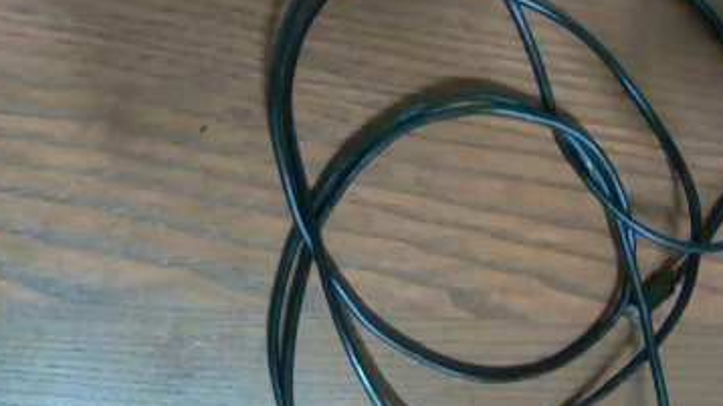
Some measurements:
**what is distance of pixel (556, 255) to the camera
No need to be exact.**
31 cm

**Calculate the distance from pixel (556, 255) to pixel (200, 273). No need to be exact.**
16 cm

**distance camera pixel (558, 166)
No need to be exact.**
31 cm

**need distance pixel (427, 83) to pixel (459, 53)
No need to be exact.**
2 cm

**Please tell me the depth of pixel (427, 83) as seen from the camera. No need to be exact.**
29 cm

